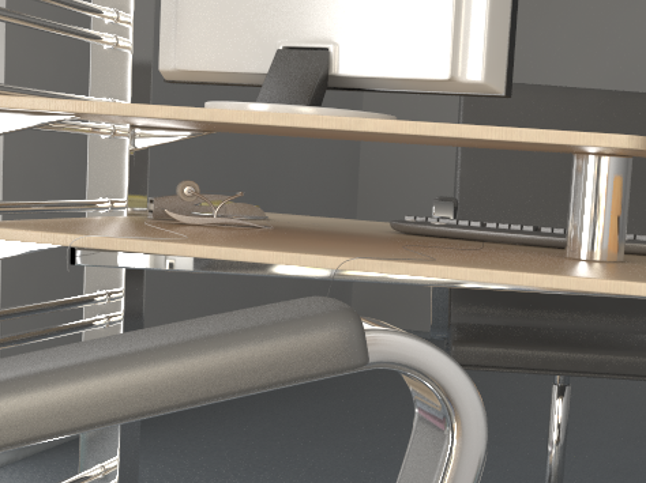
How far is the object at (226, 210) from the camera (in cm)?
209.4
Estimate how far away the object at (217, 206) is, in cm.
181.1
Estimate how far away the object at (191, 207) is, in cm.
189.9
